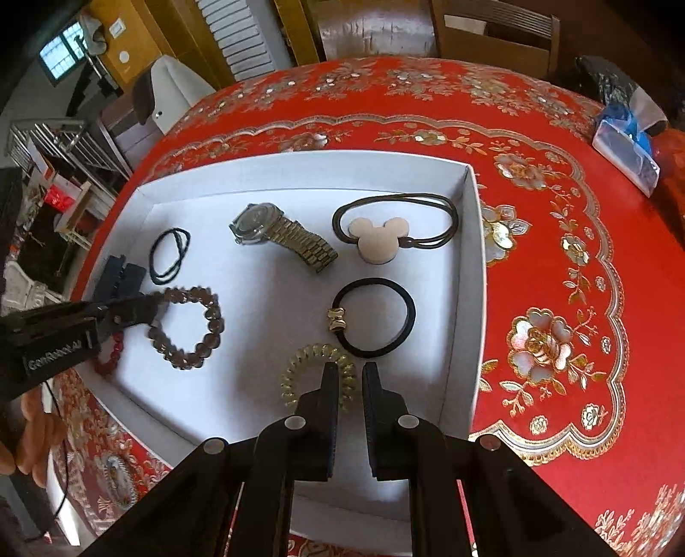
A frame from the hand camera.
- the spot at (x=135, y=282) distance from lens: 18.7 cm
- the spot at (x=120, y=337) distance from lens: 17.3 cm
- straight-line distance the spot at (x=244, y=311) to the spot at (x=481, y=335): 13.5 cm
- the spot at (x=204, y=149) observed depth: 26.5 cm
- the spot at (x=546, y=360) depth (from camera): 11.6 cm
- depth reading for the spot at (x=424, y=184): 15.7 cm
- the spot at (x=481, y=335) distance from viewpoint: 9.8 cm
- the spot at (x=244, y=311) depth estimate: 15.9 cm
